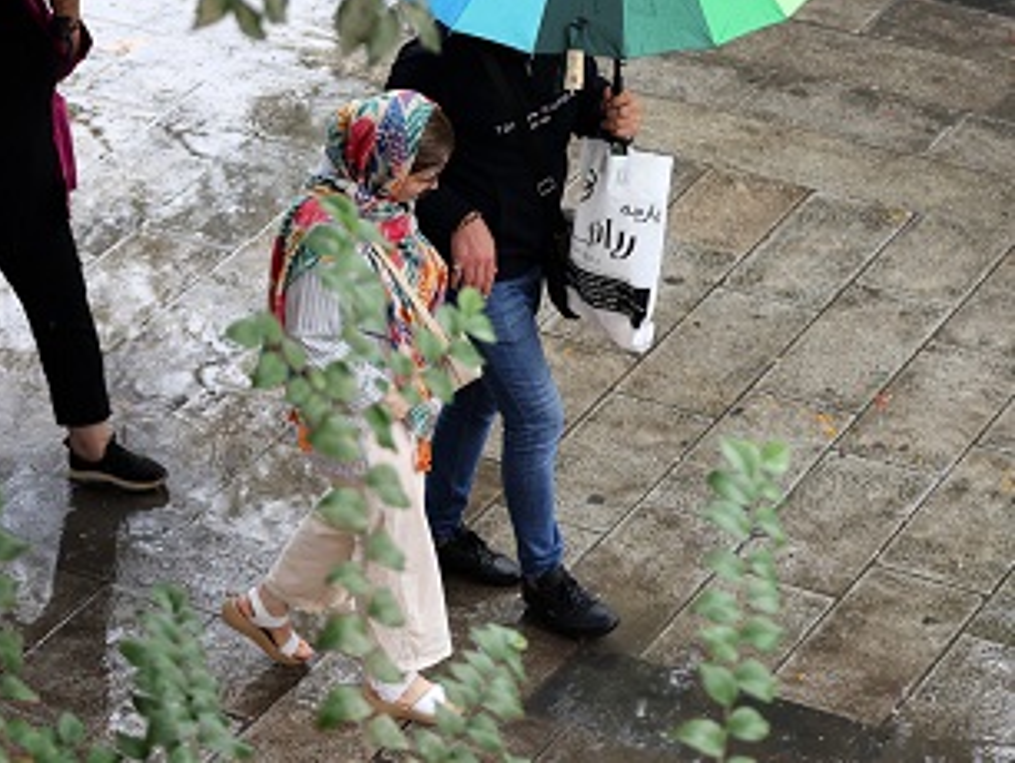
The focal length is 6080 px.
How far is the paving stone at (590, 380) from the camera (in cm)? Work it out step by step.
Edges: (636, 357), (568, 426)
Real span ≈ 28.7 cm
Span in pixels = sqrt((636 - 568)^2 + (426 - 357)^2) = 97 px
Distance from the camera = focal length * real span / span in pixels = 6080 * 28.7 / 97 = 1798.9 cm
